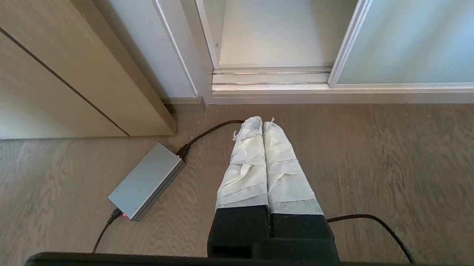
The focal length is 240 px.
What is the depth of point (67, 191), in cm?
75.1
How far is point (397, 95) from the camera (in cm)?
75.1
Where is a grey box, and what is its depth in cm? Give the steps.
Location: (137, 192)
Endpoints: (121, 210), (173, 153)
Size in pixels = sqrt((173 - 121)^2 + (210 - 153)^2) = 77 px
Real size: about 20.4 cm
Distance from the camera = focal length * real size / size in pixels = 240 * 20.4 / 77 = 63.6 cm
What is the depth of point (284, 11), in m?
0.891
